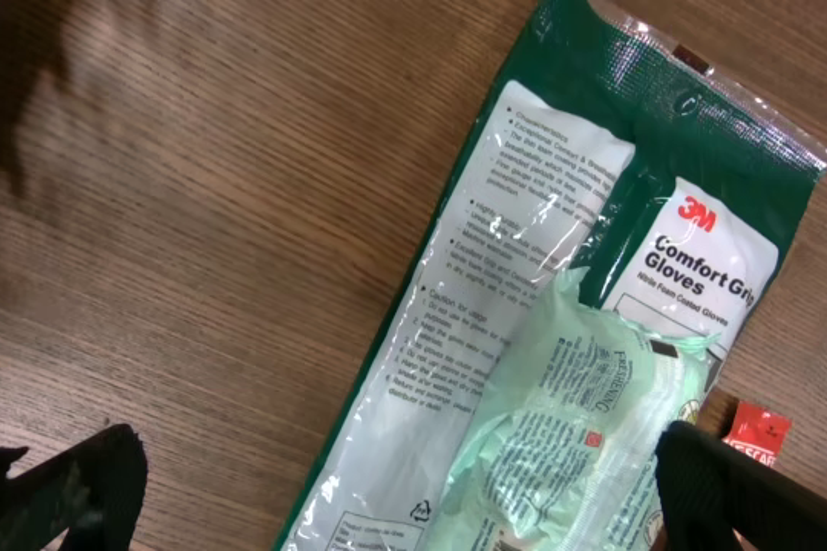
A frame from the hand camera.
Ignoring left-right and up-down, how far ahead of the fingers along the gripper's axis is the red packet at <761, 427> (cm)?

8.3

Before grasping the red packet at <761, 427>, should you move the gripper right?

Yes

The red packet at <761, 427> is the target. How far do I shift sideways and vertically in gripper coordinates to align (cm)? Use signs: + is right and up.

(14.6, -7.2)

